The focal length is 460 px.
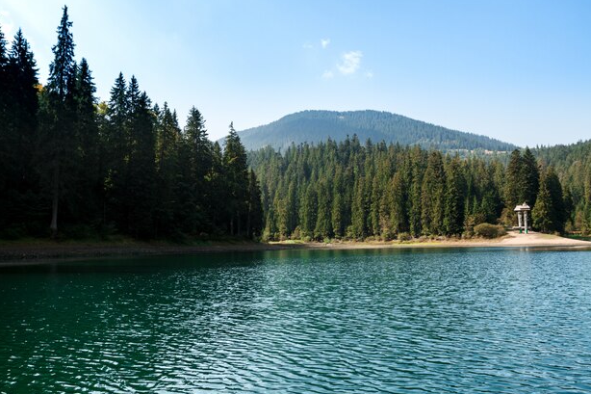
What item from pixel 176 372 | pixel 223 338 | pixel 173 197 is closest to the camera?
pixel 176 372

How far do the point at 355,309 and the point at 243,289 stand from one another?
11.5 metres

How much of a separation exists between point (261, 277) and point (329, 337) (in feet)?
77.4

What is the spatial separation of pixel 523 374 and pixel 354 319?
969 centimetres

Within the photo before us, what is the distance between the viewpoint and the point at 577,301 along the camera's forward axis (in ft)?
87.5

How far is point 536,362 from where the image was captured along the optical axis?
15371 mm

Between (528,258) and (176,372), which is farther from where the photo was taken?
(528,258)

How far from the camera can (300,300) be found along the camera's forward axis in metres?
29.3

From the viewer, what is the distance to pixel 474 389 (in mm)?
12861

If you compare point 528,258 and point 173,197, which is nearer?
point 528,258

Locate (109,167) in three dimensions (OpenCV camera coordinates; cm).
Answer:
(-2791, -446, 6906)

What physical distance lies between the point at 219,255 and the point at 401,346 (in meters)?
59.7

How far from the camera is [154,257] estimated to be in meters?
65.3

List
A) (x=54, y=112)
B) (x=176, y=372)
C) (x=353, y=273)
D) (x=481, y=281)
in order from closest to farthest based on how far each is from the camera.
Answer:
(x=176, y=372), (x=481, y=281), (x=353, y=273), (x=54, y=112)

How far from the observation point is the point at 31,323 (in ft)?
73.0

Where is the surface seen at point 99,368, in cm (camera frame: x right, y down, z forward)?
(-658, 576, 1549)

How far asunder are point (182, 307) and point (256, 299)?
5.13m

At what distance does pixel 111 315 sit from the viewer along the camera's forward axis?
2449 cm

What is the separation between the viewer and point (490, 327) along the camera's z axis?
2079 cm

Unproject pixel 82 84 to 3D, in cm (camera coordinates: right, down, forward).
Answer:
(-3288, -1736, 7108)

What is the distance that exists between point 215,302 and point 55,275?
19.7 m

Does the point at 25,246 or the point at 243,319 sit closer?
the point at 243,319

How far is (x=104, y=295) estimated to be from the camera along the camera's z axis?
30.8 metres
